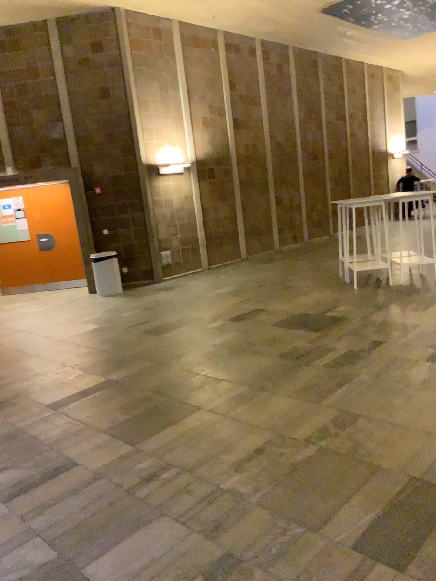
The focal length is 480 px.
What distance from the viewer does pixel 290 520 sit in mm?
2129

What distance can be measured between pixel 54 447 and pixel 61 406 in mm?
653

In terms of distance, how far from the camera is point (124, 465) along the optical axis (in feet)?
9.00

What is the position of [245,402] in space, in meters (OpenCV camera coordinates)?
(0.20, 0.82, 3.38)

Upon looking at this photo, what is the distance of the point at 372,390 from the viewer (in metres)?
3.30

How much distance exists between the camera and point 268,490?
2.35 metres

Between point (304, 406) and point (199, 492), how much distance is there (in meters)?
1.06

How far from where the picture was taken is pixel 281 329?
16.2 feet

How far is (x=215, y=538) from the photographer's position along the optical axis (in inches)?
81.7

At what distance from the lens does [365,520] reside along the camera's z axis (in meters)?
2.07

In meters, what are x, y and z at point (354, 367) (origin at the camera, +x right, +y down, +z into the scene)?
(1.06, 0.65, 3.74)

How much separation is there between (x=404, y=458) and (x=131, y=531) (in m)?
1.39

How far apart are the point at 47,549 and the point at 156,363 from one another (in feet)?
7.52

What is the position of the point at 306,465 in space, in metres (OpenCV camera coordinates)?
(0.47, 0.94, 2.52)

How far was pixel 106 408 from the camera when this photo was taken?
3.54 m

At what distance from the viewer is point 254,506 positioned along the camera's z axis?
2.25 m
